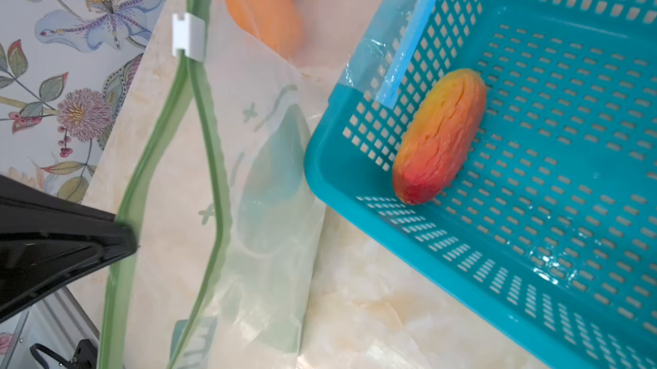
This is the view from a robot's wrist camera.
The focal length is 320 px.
Prompt: If this image were mirrored left-to-right, would the red-orange mango at (x=439, y=134) then be to the left or right of the white slider at (x=188, y=35)?
[A] right
[B] left
Response: B

Prompt: If the white slider at (x=188, y=35) is ranked as less distant from the camera than the red-orange mango at (x=439, y=134), is that ranking wrong or correct?
[A] correct
[B] wrong
Response: A

Prompt: If the red-orange mango at (x=439, y=134) slides left in the image, does the sideways gap between it and the white slider at (x=188, y=35) get smaller?
[A] no
[B] yes
Response: B

Prompt: Moving the white slider at (x=188, y=35) and the red-orange mango at (x=439, y=134) only sideways so that one eclipses the other as seen from the camera, which does the eclipsing, the red-orange mango at (x=439, y=134) or the white slider at (x=188, y=35)?
[A] the red-orange mango
[B] the white slider
Response: B

